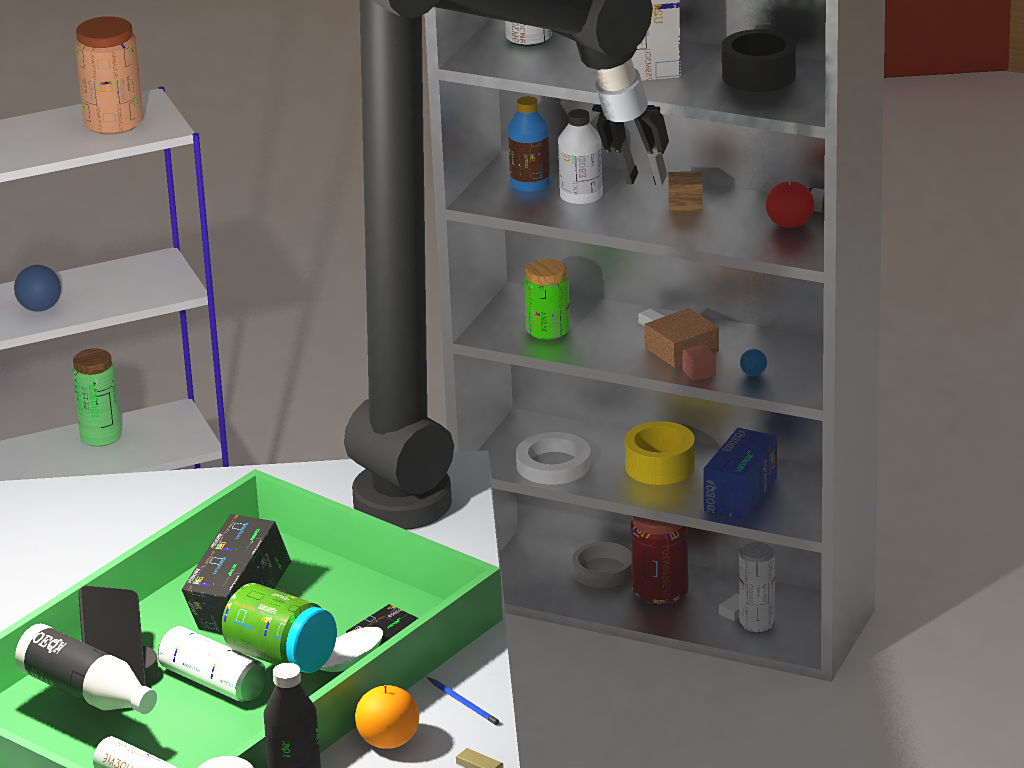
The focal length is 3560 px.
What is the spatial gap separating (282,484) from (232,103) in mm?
2688

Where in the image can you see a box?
(234,567)

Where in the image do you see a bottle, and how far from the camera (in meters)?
[291, 722], 3.941 meters

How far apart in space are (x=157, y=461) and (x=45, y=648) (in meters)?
1.226

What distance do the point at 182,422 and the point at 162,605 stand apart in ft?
3.558

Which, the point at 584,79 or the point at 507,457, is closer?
the point at 584,79

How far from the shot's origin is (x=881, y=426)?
5.906 metres

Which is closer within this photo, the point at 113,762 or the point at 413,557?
the point at 113,762

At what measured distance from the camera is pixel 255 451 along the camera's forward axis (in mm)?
5911

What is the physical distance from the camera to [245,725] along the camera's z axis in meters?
4.166

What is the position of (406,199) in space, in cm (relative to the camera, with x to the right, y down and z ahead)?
(-12.8, -22.5, 433.4)

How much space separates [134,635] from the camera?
4241 millimetres

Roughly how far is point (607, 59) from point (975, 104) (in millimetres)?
2591

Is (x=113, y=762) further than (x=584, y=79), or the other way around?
(x=584, y=79)

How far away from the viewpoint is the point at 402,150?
4301mm

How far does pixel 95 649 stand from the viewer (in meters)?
4.136

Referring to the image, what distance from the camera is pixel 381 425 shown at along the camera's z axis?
4.486 m

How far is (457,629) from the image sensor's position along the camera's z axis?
14.010 feet

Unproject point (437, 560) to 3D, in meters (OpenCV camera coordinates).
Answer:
(-0.091, 0.216, 4.357)
